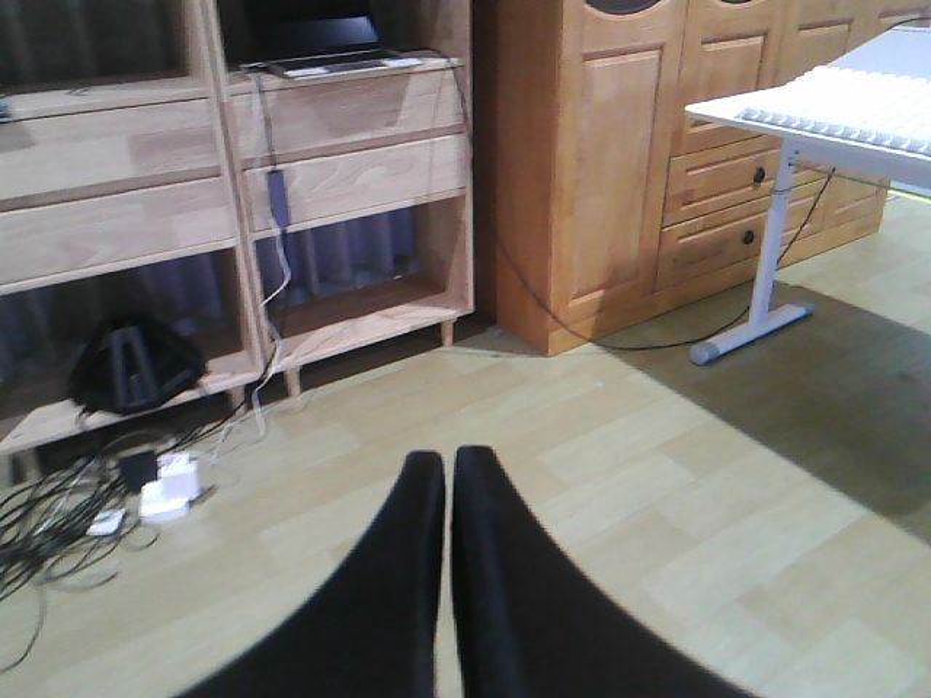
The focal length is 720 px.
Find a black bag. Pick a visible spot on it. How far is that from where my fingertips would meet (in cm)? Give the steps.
Where the fingertips would meet: pixel (451, 499), depth ≈ 12.0 cm
Black bag: pixel (133, 365), depth ≈ 159.4 cm
Ahead = object depth − fingertip depth = 159.4 − 12.0 = 147.4 cm
Right of the fingertips ≈ -69.8 cm
Down from the fingertips ≈ 7.2 cm
Straight-line distance = √(ahead² + right² + down²) = √(147.4² + (-69.8)² + 7.2²) = 163.3 cm
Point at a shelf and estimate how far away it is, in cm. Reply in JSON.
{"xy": [342, 162], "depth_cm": 161.2}
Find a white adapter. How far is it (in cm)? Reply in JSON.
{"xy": [162, 496], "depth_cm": 148.8}
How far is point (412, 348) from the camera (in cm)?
204.4
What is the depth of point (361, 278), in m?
2.186
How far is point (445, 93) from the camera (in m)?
1.683
